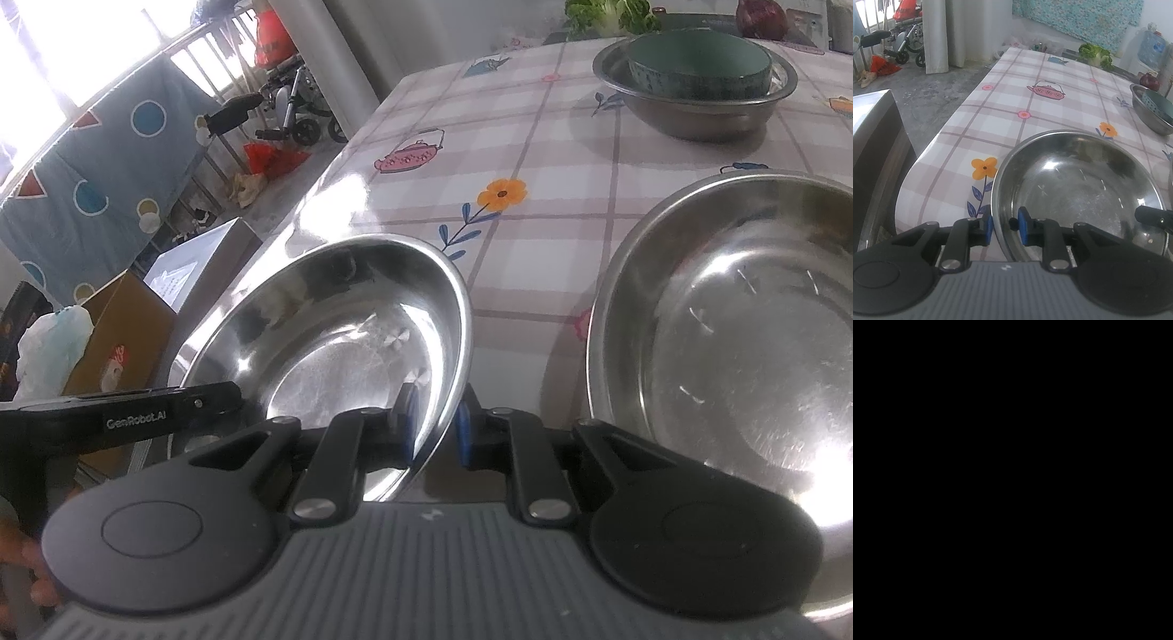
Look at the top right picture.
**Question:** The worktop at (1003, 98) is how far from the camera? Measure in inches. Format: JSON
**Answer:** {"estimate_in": 12.3}

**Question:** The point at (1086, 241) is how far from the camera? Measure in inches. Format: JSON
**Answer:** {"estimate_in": 2.8}

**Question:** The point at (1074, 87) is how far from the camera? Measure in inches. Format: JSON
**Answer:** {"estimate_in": 14.7}

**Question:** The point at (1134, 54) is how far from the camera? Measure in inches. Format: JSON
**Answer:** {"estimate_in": 57.7}

